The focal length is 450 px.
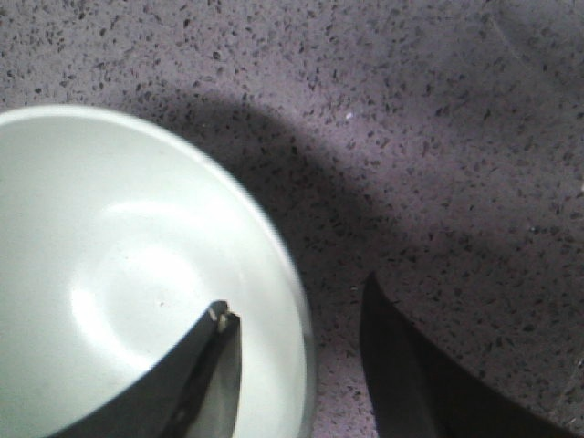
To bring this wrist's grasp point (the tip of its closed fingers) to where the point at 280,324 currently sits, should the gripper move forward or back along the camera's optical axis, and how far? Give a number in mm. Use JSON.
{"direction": "forward", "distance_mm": 26}

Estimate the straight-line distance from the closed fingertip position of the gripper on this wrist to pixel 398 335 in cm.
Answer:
3.3

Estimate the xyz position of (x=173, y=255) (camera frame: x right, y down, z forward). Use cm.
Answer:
(-4.2, 1.7, 16.2)

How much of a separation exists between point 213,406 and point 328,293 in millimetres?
82

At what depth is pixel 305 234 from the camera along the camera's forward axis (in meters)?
0.17

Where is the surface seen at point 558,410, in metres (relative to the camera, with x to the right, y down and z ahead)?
(0.093, 0.069, 0.156)

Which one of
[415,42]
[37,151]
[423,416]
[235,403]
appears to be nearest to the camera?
[423,416]

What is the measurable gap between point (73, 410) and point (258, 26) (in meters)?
0.15

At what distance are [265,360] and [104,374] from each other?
6.1 centimetres

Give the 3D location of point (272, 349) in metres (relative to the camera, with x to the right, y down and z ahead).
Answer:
(-0.005, 0.046, 0.149)

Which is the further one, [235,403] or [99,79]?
[99,79]

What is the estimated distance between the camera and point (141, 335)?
0.548 feet

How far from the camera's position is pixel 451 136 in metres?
0.15

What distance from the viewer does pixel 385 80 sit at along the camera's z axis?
15.6 centimetres

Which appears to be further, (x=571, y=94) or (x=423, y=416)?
(x=571, y=94)

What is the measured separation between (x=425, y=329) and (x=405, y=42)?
100mm

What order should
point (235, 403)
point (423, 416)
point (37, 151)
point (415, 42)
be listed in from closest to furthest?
point (423, 416) < point (235, 403) < point (37, 151) < point (415, 42)

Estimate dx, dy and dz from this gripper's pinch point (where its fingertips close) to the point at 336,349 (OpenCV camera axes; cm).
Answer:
(1.4, 2.0, 5.0)

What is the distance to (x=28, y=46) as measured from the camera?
17.6cm

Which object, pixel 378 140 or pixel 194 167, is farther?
pixel 378 140

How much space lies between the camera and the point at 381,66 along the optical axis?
156 mm

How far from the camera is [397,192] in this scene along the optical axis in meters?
0.16

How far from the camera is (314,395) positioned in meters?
0.11

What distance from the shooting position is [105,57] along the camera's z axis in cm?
17.1

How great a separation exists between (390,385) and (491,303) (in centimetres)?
8.5

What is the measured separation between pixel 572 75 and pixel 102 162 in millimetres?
152

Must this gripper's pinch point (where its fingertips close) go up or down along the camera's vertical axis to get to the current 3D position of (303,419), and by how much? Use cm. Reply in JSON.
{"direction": "down", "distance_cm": 2.0}
